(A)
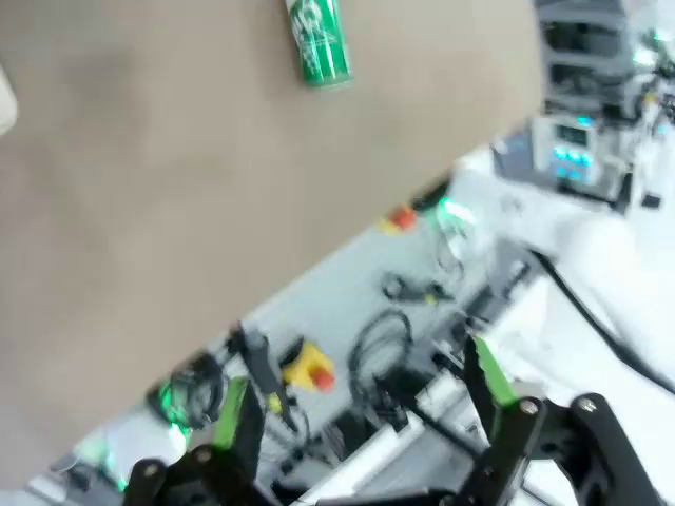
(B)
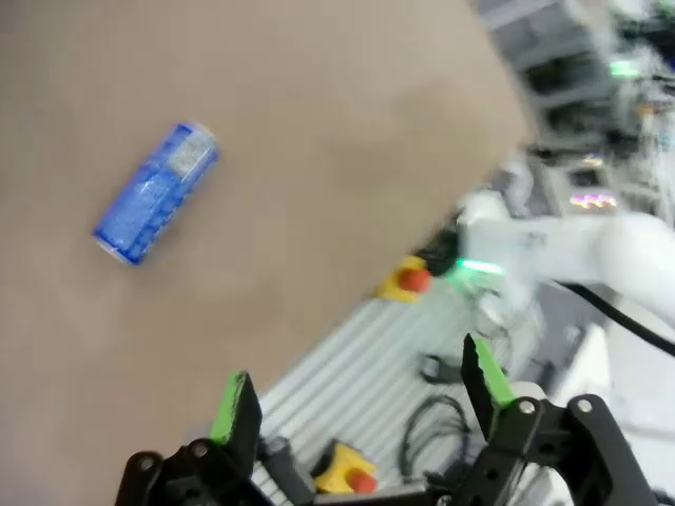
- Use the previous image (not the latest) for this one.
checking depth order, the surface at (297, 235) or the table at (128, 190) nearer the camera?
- The table at (128, 190)
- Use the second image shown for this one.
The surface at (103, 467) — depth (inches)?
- Approximately 11.8 inches
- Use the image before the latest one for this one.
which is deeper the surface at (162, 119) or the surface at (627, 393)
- The surface at (627, 393)
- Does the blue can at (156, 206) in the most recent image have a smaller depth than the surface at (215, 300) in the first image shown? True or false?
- True
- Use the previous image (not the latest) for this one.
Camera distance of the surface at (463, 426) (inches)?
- Approximately 42.9 inches
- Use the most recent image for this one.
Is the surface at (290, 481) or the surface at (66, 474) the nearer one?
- The surface at (66, 474)
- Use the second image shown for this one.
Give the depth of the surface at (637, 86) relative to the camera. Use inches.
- Approximately 64.7 inches
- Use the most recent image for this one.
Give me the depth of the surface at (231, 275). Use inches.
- Approximately 14.8 inches
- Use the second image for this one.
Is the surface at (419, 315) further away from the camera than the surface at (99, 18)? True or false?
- True
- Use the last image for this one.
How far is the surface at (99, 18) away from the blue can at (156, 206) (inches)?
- Approximately 9.2 inches
